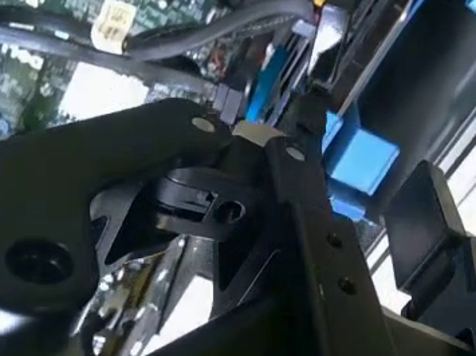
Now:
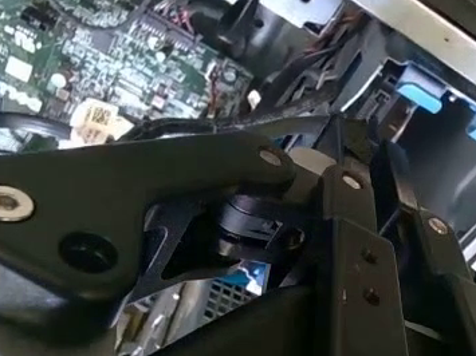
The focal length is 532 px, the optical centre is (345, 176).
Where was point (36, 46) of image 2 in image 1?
[40, 0]
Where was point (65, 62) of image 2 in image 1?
[67, 16]
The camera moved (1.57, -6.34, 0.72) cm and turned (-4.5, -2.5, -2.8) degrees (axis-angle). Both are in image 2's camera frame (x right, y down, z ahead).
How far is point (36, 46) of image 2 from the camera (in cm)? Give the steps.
Match in image 1: (40, 0)
Lens distortion: small
Without the rotation = (40, 0) rotated by (4.5, 2.5, 2.8) degrees = (71, -57)
Parallax in y = -57 − 46 = -103 px
Pixels from centre = -57 − 176 = -233 px
Depth = (focal length × move down − pixels from centre × move ahead) / parallax = (532 × (-6.34) − (-233) × 0.72) / (-103) = (-3372.88 − (-167.76)) / (-103) = -3205.12 / (-103) = 31.1 cm
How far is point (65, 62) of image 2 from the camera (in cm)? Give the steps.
Match in image 1: (67, 16)
Lens distortion: small
Without the rotation = (67, 16) rotated by (4.5, 2.5, 2.8) degrees = (98, -40)
Parallax in y = -40 − 62 = -102 px
Pixels from centre = -40 − 176 = -216 px
Depth = (focal length × move down − pixels from centre × move ahead) / parallax = (532 × (-6.34) − (-216) × 0.72) / (-102) = (-3372.88 − (-155.52)) / (-102) = -3217.36 / (-102) = 31.5 cm
